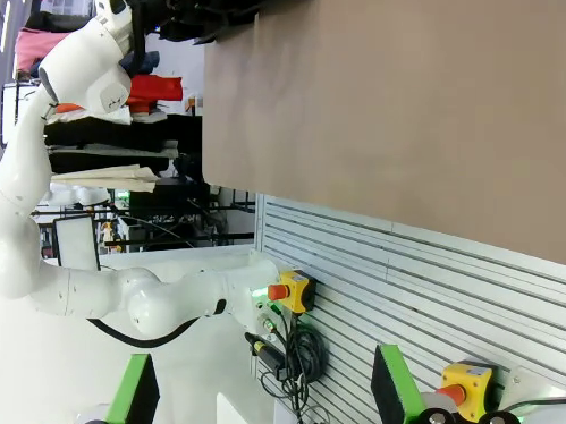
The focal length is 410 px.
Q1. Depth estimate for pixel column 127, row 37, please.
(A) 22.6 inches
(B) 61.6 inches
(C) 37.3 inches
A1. A

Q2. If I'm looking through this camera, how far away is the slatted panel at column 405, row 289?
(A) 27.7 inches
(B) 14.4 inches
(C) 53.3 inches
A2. A

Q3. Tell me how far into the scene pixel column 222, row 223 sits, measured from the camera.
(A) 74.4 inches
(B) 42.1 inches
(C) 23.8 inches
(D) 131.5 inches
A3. D

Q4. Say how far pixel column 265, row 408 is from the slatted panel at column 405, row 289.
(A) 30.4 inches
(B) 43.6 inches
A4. A

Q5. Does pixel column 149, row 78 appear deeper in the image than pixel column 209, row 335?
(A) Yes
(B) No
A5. A

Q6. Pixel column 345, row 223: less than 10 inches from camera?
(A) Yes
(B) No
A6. B

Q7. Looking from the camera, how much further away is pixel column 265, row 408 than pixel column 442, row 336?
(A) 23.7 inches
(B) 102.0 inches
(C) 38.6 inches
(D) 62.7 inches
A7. A

